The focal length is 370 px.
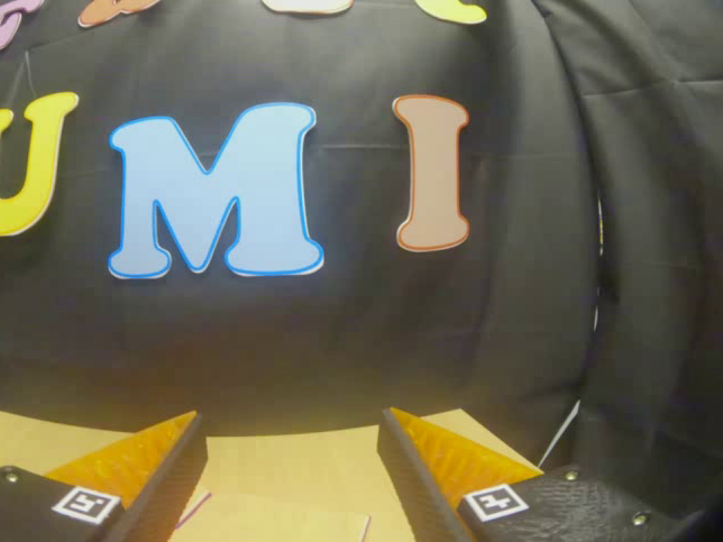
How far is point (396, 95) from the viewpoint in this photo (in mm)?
626

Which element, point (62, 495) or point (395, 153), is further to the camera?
point (395, 153)

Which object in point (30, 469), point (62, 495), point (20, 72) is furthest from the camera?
point (20, 72)

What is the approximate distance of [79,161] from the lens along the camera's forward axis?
463mm

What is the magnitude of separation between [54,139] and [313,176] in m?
0.513

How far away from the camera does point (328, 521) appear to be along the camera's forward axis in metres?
0.390

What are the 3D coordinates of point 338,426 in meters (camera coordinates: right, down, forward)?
(-0.033, 0.357, 0.665)

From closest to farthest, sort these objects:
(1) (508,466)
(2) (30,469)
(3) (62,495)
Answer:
(3) (62,495) → (1) (508,466) → (2) (30,469)

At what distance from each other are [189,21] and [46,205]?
529mm

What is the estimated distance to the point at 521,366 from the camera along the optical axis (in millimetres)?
681

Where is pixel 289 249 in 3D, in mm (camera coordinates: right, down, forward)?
(-117, -39, 576)

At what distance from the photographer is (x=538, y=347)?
67.3cm

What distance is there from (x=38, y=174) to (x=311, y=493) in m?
0.796

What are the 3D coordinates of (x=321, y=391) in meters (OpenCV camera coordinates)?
(-0.067, 0.255, 0.637)

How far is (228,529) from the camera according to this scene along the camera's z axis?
342mm

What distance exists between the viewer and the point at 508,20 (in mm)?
670

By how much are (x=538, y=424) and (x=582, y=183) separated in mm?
592

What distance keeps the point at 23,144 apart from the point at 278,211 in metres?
0.568

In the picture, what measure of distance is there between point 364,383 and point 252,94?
2.119 ft

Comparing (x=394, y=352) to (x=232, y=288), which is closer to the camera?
(x=232, y=288)

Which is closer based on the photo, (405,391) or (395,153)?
(395,153)

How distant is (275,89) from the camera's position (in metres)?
0.567

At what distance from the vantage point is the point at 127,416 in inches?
20.82
